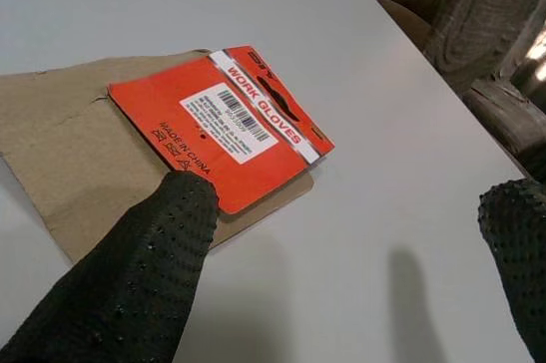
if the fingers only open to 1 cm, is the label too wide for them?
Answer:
yes
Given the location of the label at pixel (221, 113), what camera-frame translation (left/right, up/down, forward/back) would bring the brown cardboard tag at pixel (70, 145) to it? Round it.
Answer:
right: 3 cm; up: 1 cm; forward: 4 cm
